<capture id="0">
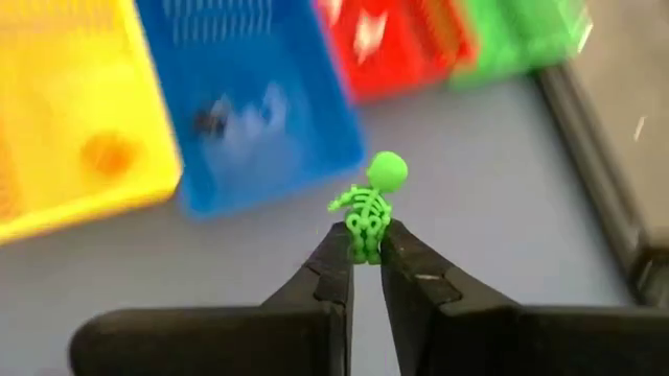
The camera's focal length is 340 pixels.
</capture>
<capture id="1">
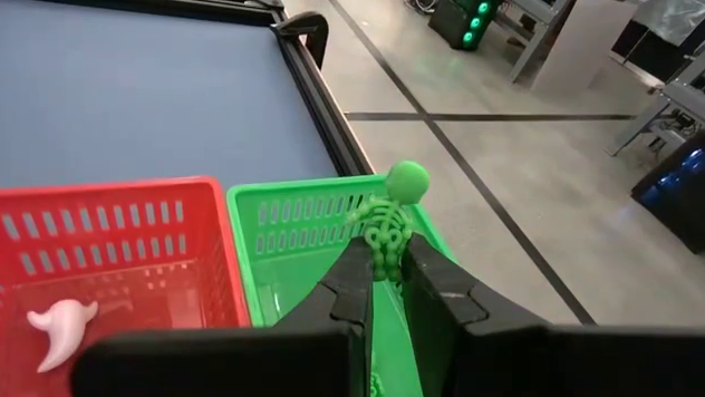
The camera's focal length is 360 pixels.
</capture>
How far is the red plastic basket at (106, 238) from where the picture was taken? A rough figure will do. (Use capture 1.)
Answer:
About 187 mm from the camera.
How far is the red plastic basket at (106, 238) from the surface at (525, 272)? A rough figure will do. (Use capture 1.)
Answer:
Roughly 1553 mm.
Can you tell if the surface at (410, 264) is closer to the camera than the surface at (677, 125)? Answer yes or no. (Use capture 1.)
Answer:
Yes
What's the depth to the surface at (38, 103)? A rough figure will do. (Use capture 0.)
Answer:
It's about 228 mm away.
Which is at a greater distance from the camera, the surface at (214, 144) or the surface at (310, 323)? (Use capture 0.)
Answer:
The surface at (214, 144), by depth.
